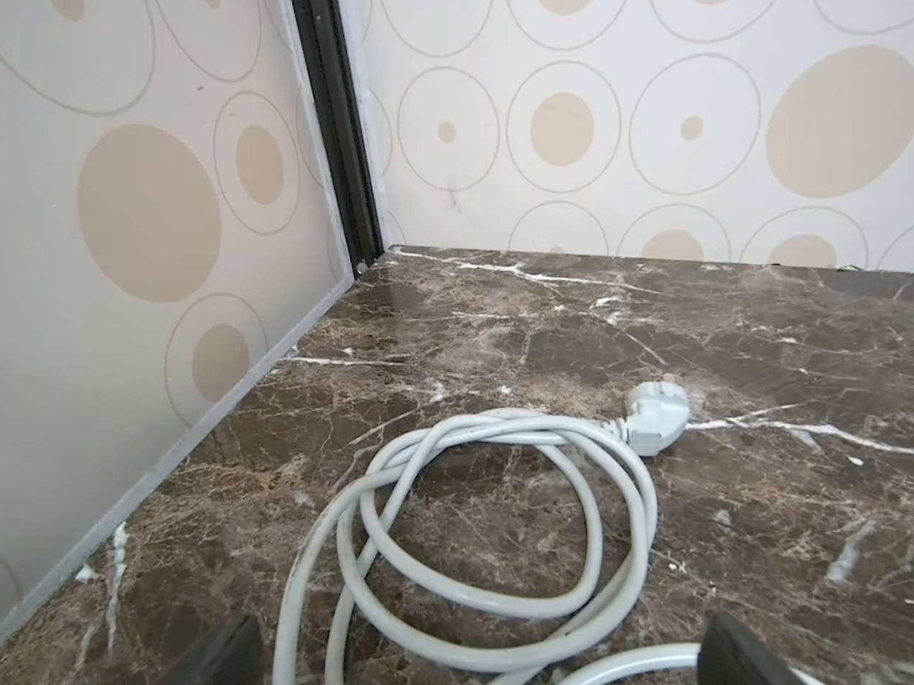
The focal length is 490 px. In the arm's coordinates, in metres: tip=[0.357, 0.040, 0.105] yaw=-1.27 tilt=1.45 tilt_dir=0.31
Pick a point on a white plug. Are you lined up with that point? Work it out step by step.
White plug: pixel (656, 402)
Spot straight below the gripper: below the image
Offset right in the image ≈ 0.091 m
Offset up in the image ≈ 0.150 m
Image right, in the arm's axes = (cos(yaw), sin(yaw)) = (cos(-1.27), sin(-1.27)) = (0.296, -0.955)
Image up, in the arm's axes = (-sin(yaw), cos(yaw)) = (0.955, 0.296)
Move = offset right × image right + offset up × image up = 0.091 × (0.296, -0.955) + 0.150 × (0.955, 0.296) = (0.170, -0.043) m
New position = tip + move = (0.357, 0.040) + (0.170, -0.043) = (0.527, -0.003) m
Length of the move = √(0.170² + (-0.043)²) = 0.175 m
Lined up (within 0.02 m)? 0.175 ≥ 0.02, so no
